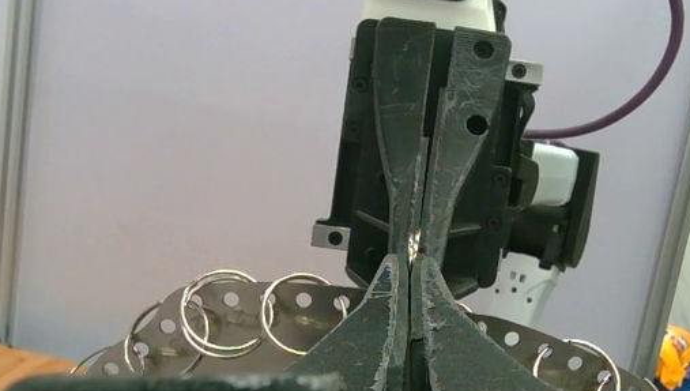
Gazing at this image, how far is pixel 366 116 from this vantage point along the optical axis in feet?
0.763

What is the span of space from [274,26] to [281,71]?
2.61 inches

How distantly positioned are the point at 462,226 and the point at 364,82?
2.74 inches

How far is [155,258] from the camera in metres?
0.980

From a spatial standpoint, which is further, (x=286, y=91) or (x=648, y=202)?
(x=286, y=91)

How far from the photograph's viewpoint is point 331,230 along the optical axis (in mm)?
247

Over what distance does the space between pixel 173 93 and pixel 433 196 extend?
2.698 ft

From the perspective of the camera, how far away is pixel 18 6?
95.3 centimetres

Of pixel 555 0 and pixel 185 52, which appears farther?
pixel 185 52

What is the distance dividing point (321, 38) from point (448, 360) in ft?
2.748

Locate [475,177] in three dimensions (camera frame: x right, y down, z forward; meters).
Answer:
(0.050, -0.007, 0.222)

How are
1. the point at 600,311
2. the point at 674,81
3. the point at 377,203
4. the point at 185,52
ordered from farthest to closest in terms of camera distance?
the point at 185,52
the point at 600,311
the point at 674,81
the point at 377,203

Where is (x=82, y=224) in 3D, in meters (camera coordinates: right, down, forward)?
(-0.419, 0.046, 0.999)

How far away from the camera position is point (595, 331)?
0.847 m

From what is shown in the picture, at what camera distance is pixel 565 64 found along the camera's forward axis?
31.84 inches

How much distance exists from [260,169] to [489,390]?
2.846 feet

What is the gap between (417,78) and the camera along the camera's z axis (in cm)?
21.6

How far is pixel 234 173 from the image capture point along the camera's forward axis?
93.6 cm

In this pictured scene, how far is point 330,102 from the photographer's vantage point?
0.891 meters

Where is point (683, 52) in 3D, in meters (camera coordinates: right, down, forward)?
(0.474, -0.201, 0.773)

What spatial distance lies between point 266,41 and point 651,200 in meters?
0.614

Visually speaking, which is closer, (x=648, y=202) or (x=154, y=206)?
(x=648, y=202)

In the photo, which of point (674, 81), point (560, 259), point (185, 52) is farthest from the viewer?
point (185, 52)
